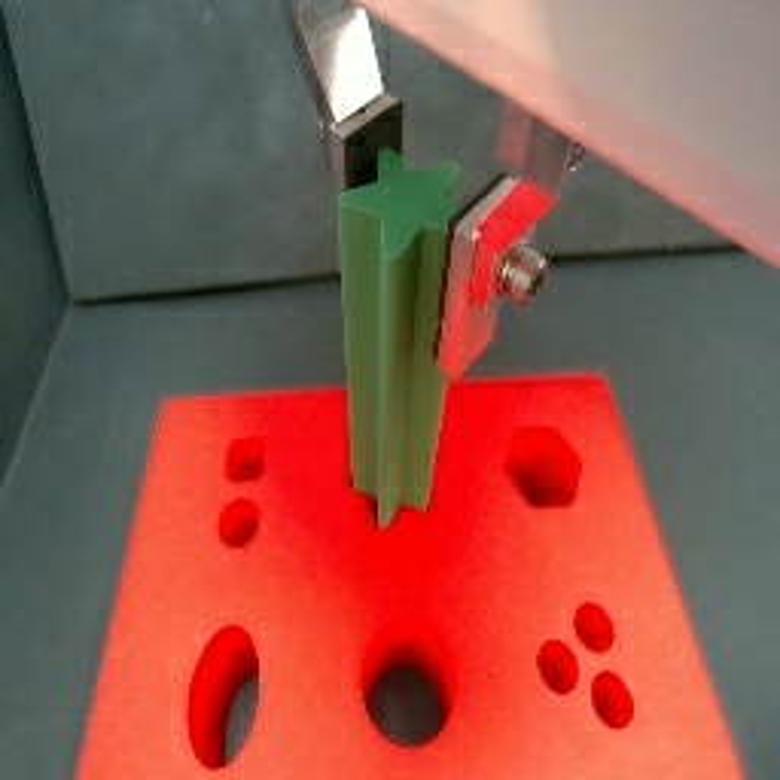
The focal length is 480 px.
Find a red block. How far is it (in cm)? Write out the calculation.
Location: (537, 592)
Endpoints: (123, 578), (671, 578)
Size in the image = 671 − 123 = 548 px
True size ≈ 22.7 cm
Depth = focal length × true size ÷ size in the image = 480 × 22.7 ÷ 548 = 19.9 cm
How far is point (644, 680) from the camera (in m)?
0.175
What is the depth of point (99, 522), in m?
0.265
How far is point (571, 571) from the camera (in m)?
0.197
